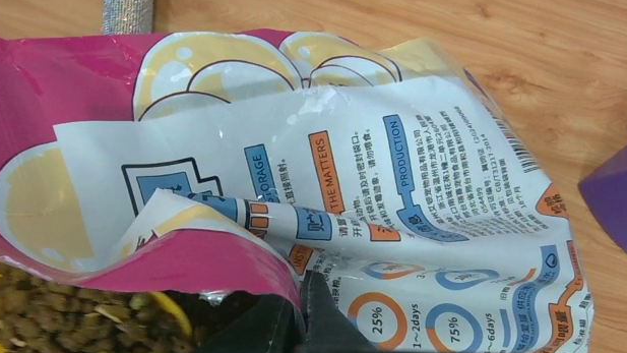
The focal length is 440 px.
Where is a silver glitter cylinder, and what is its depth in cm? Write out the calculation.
Location: (119, 10)
Endpoints: (104, 11), (152, 11)
Size in pixels = 152 - 104 = 48 px
Physical size ≈ 3.8 cm
Distance = focal length × physical size / size in pixels = 440 × 3.8 / 48 = 34.8 cm
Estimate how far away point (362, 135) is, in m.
0.168
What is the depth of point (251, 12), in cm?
39.1
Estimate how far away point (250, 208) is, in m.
0.148
